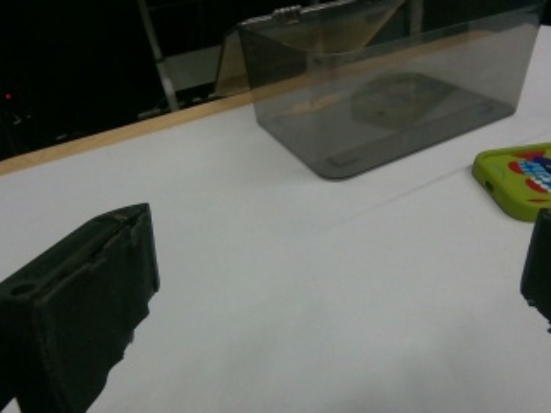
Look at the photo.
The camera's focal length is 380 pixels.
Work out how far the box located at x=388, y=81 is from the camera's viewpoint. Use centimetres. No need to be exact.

26

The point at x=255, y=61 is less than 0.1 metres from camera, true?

no

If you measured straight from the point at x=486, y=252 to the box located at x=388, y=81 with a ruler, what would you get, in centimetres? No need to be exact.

14

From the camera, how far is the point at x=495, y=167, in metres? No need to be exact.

0.26

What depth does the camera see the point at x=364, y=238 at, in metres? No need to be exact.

0.24

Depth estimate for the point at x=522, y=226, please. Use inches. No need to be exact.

9

